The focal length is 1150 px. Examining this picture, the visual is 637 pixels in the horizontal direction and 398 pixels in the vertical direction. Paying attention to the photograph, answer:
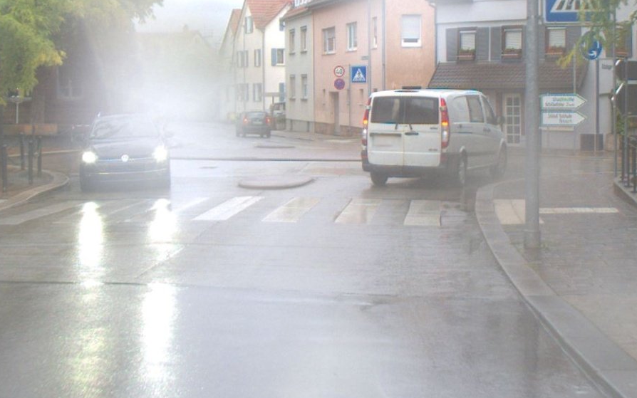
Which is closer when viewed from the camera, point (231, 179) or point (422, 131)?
point (422, 131)

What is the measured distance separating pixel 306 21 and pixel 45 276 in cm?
5901

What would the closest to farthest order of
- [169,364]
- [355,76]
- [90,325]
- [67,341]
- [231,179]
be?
[169,364] < [67,341] < [90,325] < [231,179] < [355,76]

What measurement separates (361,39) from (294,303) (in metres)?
48.2

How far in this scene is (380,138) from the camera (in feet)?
72.3

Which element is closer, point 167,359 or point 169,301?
point 167,359

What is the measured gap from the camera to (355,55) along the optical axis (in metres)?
58.4

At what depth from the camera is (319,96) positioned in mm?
66318

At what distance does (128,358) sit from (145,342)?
1.23ft

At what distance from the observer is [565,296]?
9.51m

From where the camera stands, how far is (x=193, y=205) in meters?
18.4

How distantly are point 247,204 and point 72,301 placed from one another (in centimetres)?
883

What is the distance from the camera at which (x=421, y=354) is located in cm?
757

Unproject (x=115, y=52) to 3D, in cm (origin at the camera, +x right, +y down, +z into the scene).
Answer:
(-839, -578, 4722)

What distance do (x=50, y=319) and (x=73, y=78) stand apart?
125 ft

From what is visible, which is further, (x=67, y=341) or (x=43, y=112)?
(x=43, y=112)

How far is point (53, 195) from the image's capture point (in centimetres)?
2198

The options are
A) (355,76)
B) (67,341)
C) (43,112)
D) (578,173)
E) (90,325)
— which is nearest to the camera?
(67,341)

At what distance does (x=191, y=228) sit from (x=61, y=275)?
3988 millimetres

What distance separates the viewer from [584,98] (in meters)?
40.1

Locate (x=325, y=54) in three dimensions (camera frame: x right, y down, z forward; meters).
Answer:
(0.38, -7.75, 64.46)

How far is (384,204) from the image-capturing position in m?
18.5

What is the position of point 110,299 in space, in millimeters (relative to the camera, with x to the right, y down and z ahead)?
(-1714, 784, 9552)
